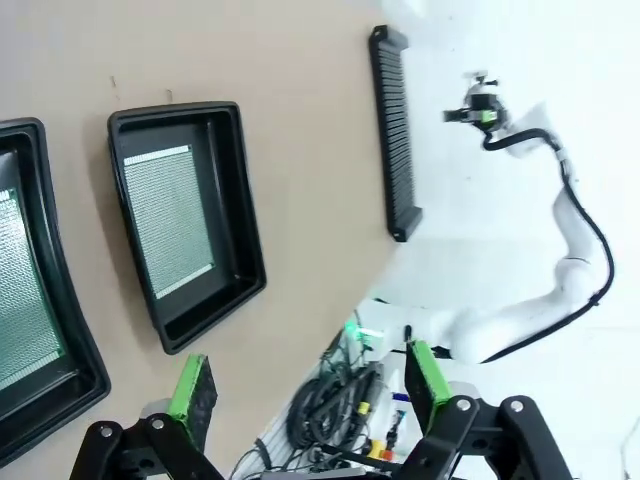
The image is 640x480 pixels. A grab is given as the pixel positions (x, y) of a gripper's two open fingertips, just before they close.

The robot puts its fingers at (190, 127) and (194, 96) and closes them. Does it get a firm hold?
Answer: Yes

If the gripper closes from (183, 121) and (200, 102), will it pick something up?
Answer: No

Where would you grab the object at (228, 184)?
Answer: [[106, 256], [147, 226]]

